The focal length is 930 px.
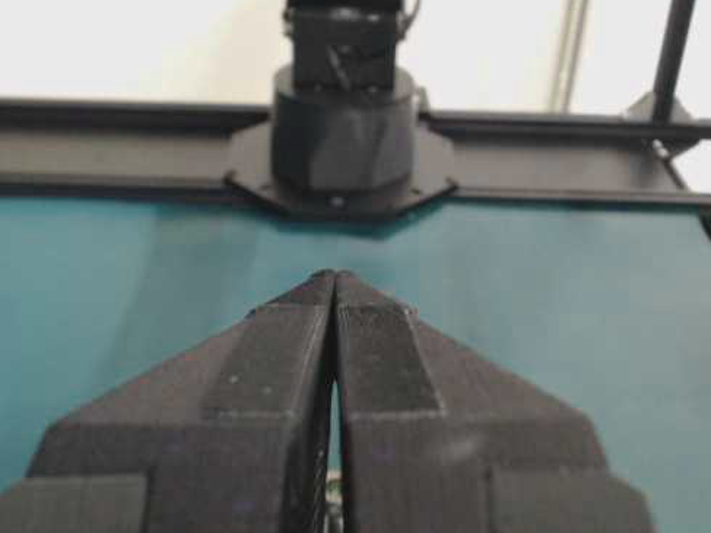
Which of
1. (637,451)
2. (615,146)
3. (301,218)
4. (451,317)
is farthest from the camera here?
(615,146)

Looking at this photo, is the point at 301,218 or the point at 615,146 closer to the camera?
the point at 301,218

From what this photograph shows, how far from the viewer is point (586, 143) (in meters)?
0.945

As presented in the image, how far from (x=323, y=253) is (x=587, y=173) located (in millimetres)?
293

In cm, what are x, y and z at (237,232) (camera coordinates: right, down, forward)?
(-9.9, -2.8, 77.6)

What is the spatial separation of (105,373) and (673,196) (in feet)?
1.683

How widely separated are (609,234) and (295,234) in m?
0.264

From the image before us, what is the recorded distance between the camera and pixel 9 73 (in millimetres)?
1471

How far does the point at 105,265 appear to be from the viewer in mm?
727

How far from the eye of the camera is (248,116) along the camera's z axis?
0.967 m

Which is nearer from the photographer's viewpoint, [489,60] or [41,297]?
[41,297]

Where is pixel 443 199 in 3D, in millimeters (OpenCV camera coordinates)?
(78, -60, 829)

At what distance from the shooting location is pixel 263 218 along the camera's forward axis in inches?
31.38

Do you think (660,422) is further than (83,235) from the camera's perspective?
No

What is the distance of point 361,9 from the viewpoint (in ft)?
2.249

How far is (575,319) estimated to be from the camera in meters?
0.671

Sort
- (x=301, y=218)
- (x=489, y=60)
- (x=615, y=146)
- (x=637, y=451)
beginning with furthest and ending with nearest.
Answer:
(x=489, y=60) > (x=615, y=146) > (x=301, y=218) > (x=637, y=451)

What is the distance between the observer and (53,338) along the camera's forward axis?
643 millimetres

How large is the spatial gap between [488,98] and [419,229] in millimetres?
749

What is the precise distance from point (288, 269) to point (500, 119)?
1.165ft

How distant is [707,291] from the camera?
706mm

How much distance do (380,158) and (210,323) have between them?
21.1 cm

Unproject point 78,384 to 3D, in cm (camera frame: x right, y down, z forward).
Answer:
(-17.9, 7.6, 59.9)
